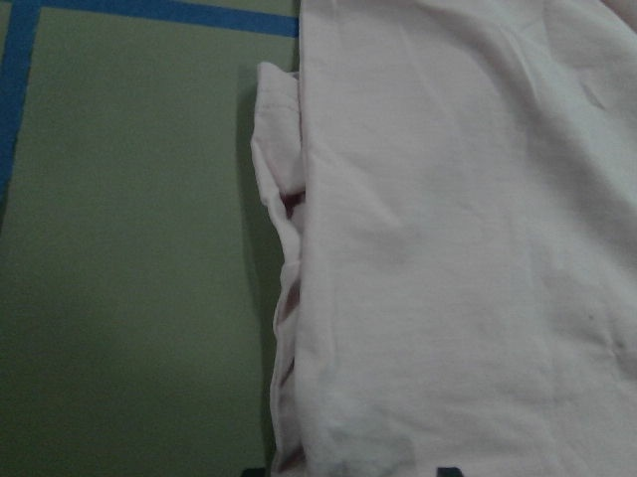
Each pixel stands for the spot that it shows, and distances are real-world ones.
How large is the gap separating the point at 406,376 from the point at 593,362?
0.08 m

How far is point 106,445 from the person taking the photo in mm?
146

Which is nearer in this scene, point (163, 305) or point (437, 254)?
point (163, 305)

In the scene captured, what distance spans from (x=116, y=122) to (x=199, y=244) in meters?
0.06

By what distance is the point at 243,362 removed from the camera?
159mm

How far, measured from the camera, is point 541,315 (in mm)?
184

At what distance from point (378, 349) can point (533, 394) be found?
0.06 metres

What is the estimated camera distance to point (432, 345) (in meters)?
0.17

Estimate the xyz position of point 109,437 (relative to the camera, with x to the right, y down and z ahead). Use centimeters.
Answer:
(-6.6, 6.2, 14.7)

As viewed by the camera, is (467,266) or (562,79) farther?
(562,79)

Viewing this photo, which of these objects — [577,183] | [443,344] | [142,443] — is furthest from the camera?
[577,183]

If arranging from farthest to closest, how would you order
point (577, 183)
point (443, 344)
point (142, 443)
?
point (577, 183), point (443, 344), point (142, 443)

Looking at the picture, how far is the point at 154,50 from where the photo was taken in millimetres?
180

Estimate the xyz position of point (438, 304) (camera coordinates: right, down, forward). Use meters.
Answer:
(0.045, 0.024, 0.176)

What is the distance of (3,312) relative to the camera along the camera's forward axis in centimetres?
14.9

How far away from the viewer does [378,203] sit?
17.6 centimetres

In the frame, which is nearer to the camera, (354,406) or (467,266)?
(354,406)

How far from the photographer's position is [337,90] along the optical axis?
0.618 feet

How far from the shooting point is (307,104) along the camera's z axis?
0.597 feet

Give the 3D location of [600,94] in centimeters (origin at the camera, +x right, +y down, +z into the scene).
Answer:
(13.1, -6.8, 21.5)

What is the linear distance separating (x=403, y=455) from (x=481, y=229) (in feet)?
0.30

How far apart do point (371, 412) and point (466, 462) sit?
0.130 feet

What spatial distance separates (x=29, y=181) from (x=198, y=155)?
58 mm
